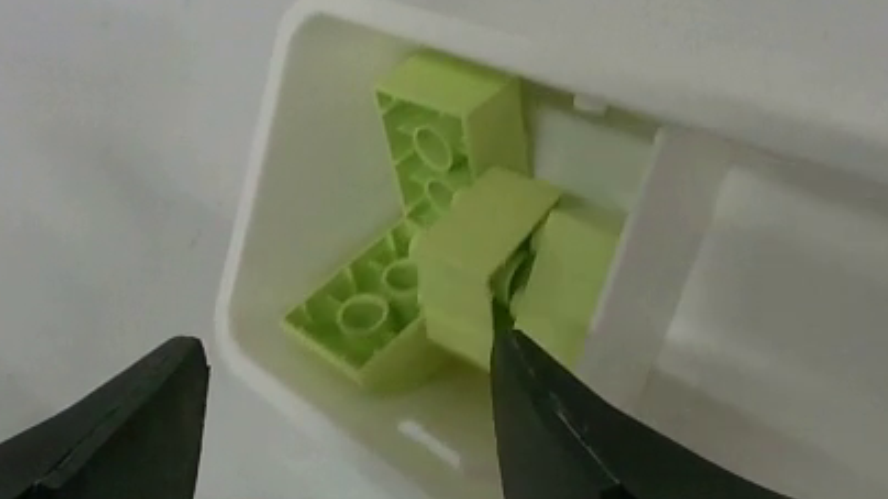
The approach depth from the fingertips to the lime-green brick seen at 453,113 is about 6.7 cm.
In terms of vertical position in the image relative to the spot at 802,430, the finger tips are further up.
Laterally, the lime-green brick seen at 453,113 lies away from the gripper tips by 2.3 cm right.
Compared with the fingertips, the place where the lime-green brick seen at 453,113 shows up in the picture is higher.
